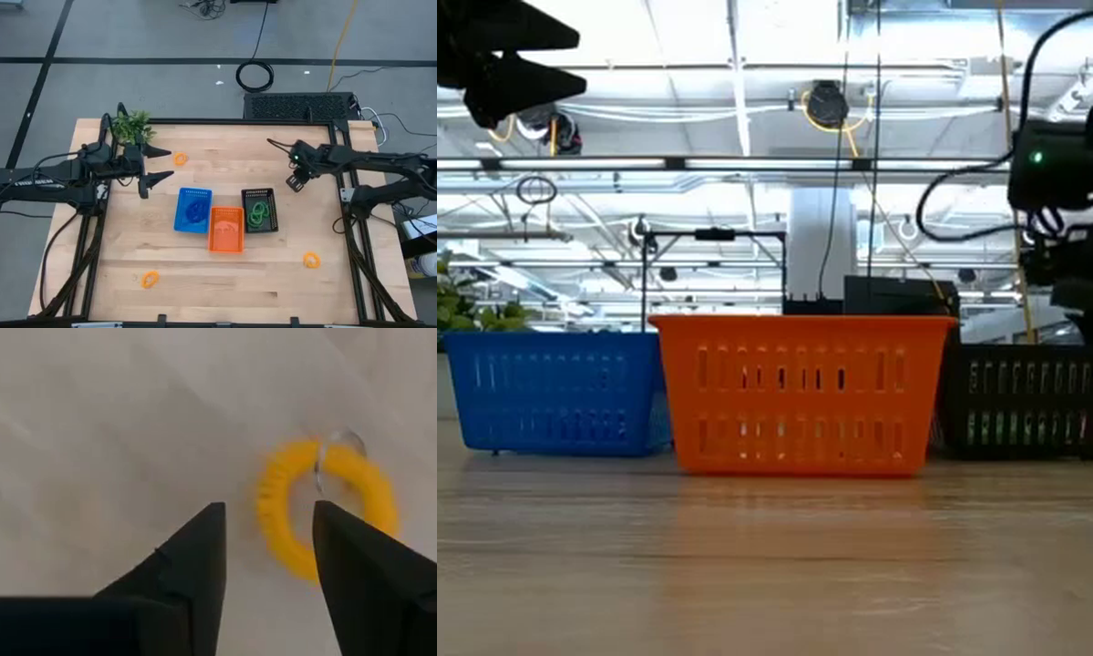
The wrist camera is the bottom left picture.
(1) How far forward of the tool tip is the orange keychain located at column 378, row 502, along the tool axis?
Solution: 1.1 inches along the approach axis.
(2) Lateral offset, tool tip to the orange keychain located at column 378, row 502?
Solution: About 1.7 inches to the right.
